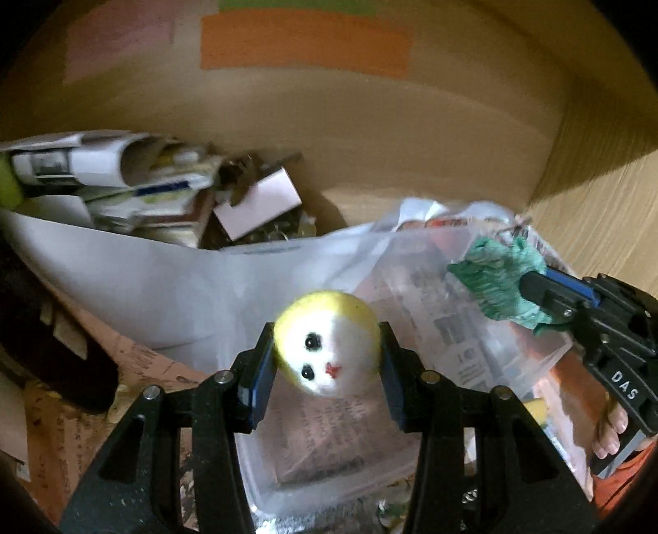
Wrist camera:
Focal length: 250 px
(1) Of pixel (x=321, y=363) and pixel (x=260, y=450), which one is farther from the camera? Tell me briefly.
Solution: Pixel (x=260, y=450) is further.
(2) Report the depth value at pixel (x=436, y=348). Answer in meters. Tell me briefly.
Solution: Looks like 0.21m.
(3) What is the distance between pixel (x=205, y=256) and pixel (x=318, y=390), measured point to point, in meters? Tell me briefly.
Solution: Close to 0.15m.
(4) Is pixel (x=134, y=245) located more distant from the camera compared to pixel (x=246, y=135)?
Solution: no
(5) Compute the depth of pixel (x=205, y=256) in camera coordinates. Answer in meters. Tell me briefly.
Solution: It's roughly 0.19m from the lens.
(6) How far away does pixel (x=318, y=390) sit from the point where this was shot, in meters? Tell me briefly.
Solution: Looks like 0.09m.
(7) So how far is pixel (x=436, y=348) from pixel (x=260, y=450), in meters? Tell me briefly.
Solution: It comes to 0.17m.
